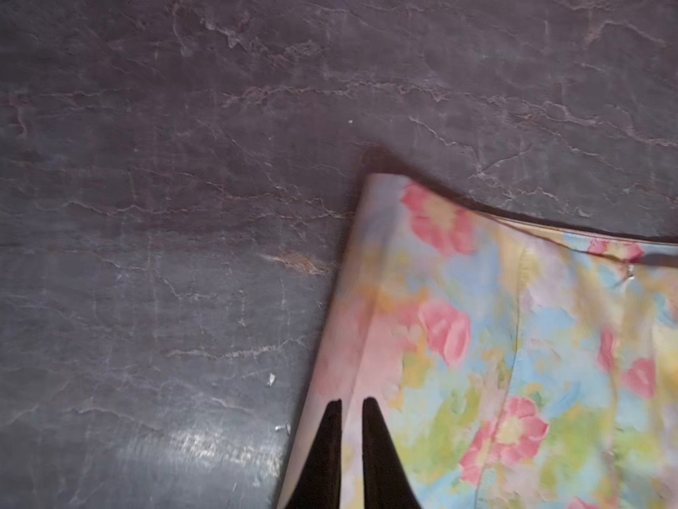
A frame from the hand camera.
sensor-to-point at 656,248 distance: 21 cm
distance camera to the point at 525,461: 18 cm
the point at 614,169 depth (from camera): 20 cm
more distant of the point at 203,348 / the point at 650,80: the point at 650,80
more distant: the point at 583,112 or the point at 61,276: the point at 583,112
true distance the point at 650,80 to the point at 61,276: 41 cm
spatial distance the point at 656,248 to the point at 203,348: 33 cm
